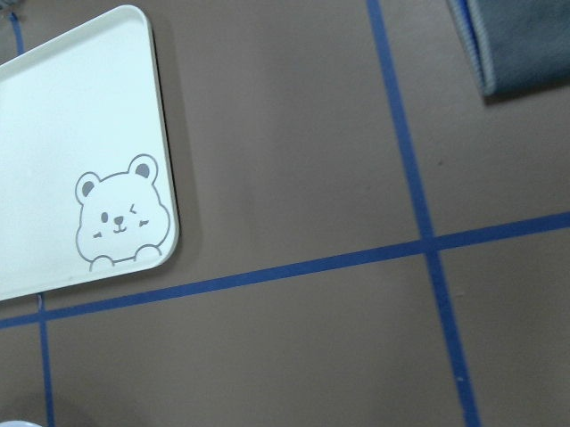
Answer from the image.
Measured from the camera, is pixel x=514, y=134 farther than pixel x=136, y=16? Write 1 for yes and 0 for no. 0
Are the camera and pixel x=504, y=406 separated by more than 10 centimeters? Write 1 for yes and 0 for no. 1
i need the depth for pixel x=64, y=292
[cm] 42.3
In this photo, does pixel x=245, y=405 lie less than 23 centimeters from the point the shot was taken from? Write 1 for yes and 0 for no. 0
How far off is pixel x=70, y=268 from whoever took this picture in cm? 41.9
